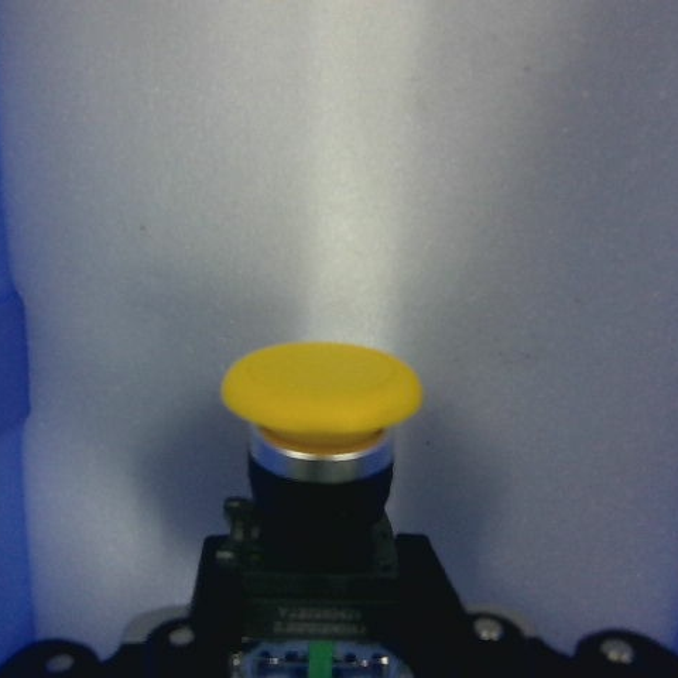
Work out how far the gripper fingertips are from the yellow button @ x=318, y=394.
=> From the end effector fingertips to the yellow button @ x=318, y=394 it is 0.054 m.
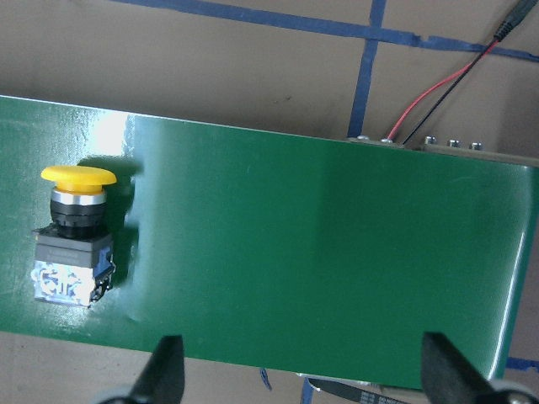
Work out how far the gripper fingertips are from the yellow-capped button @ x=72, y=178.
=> From the end effector fingertips to the yellow-capped button @ x=72, y=178 it is 0.156 m.
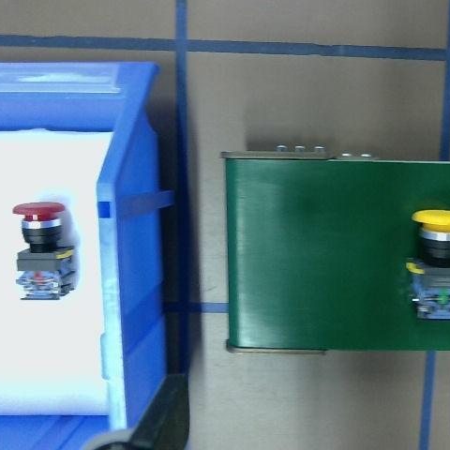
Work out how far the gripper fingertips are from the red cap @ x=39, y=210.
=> From the end effector fingertips to the red cap @ x=39, y=210 it is 0.292 m.
